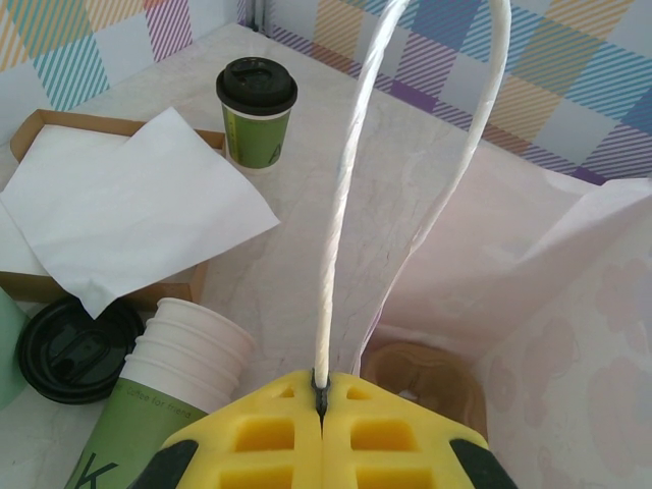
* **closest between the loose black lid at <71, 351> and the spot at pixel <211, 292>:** the loose black lid at <71, 351>
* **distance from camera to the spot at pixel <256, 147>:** 466 mm
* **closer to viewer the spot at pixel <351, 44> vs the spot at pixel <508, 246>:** the spot at pixel <508, 246>
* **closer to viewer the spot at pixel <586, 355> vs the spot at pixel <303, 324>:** the spot at pixel <586, 355>
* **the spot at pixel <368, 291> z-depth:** 436 mm
